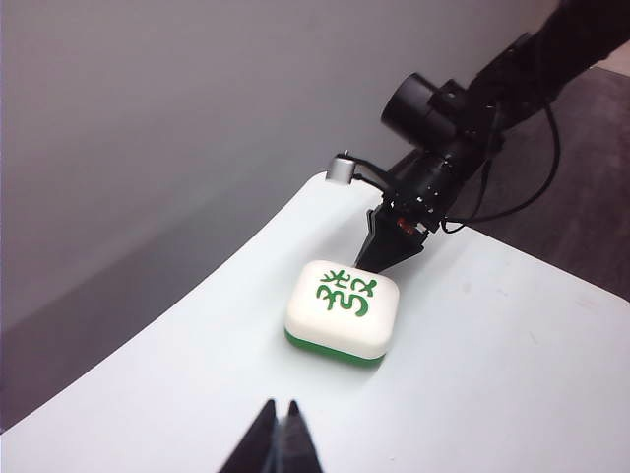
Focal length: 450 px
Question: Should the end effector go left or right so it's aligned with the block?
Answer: From what I can see, right.

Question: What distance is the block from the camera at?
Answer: About 43.1 centimeters from the camera.

